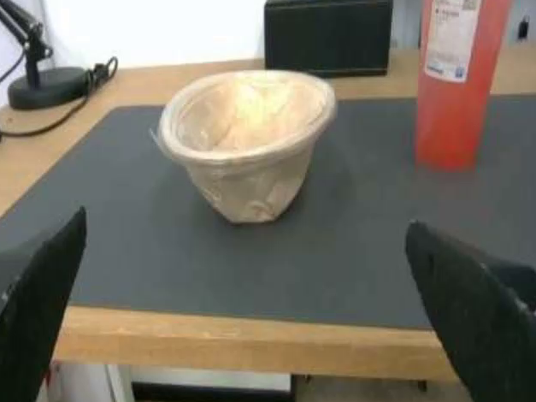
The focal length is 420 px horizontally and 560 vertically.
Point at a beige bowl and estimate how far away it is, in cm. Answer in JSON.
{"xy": [243, 130], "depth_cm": 42.9}
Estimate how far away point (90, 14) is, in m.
0.867
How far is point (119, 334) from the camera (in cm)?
27.3
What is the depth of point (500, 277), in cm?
8.9
